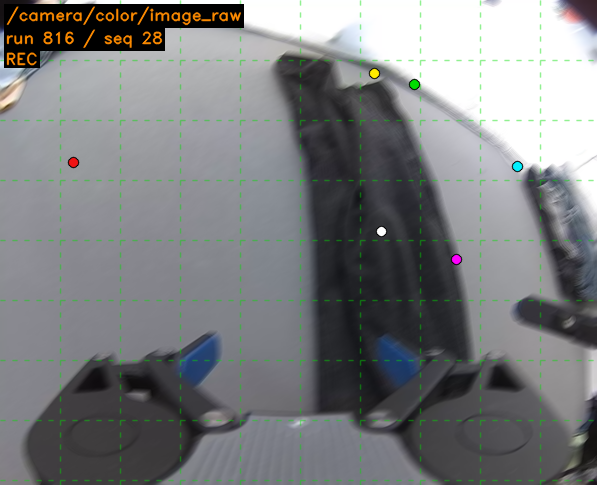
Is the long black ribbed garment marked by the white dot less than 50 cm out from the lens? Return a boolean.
true
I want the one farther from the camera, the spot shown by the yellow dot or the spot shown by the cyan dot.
That's the spot shown by the cyan dot.
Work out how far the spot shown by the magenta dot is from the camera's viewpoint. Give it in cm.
It's roughly 30.4 cm from the lens.
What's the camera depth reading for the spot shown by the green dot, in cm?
About 45.3 cm.
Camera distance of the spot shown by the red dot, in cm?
That's 18.3 cm.
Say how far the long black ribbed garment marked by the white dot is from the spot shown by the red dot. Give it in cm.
That's roughly 29.0 cm.
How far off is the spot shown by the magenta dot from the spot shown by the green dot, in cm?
Around 41.1 cm, point to point.
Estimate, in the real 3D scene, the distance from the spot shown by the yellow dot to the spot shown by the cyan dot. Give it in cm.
About 52.1 cm, straight-line.
